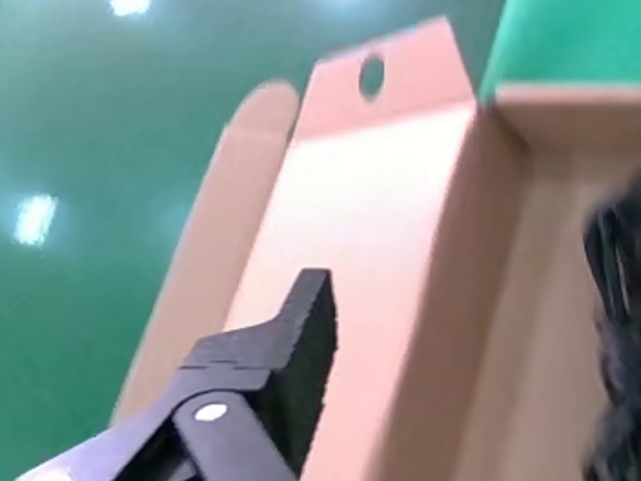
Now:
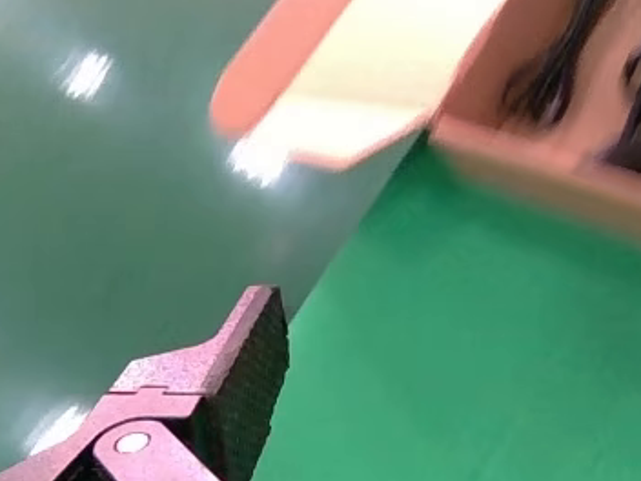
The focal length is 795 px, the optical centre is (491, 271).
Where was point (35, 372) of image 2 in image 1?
out of view
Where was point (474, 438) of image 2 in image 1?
out of view
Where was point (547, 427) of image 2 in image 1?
out of view
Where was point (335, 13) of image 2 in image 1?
hidden
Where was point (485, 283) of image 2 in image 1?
out of view
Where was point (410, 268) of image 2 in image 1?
out of view
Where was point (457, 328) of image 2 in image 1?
out of view
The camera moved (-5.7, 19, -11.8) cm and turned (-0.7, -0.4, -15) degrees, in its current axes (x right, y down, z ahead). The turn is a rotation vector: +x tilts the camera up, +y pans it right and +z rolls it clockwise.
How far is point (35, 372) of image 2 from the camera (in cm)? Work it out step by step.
Match in image 1: out of view, so can't triangulate
Depth ≈ 54.0 cm
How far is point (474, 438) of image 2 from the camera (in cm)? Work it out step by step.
Match in image 1: out of view, so can't triangulate
Depth ≈ 40.0 cm
